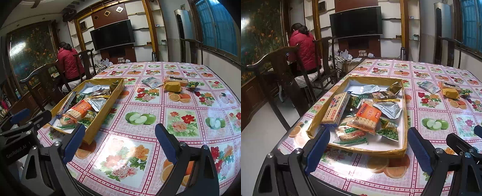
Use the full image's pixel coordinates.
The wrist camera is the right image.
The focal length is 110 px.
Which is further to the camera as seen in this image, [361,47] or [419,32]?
[361,47]

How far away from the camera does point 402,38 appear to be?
202.6 centimetres

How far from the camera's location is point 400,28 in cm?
195.0

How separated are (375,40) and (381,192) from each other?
102.60 inches

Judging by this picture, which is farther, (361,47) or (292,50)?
(361,47)

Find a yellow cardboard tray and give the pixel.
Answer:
(403, 119)

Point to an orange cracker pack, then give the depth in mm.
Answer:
(367, 115), 266 mm

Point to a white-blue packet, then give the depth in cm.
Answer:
(428, 86), 39.3 cm

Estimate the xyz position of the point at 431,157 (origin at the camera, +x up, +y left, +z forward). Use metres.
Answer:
(-0.043, -0.049, 0.058)

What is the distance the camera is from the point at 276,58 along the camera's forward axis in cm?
45.5

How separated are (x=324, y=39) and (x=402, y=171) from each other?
1383mm

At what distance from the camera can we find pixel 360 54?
2564mm

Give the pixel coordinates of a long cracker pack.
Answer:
(335,109)

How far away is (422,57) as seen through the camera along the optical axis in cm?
203.6

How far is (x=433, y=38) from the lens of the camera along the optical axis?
68.02 inches

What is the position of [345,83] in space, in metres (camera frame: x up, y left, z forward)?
(0.057, 0.063, 0.443)

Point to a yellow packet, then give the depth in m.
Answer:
[450,93], 0.322 m

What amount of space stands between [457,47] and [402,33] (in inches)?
48.06

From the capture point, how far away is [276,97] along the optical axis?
2061mm

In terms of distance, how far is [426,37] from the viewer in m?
1.784

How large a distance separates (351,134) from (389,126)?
8.5 cm

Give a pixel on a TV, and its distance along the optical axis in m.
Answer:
(356, 22), 2.040 m

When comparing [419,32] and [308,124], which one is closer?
[308,124]
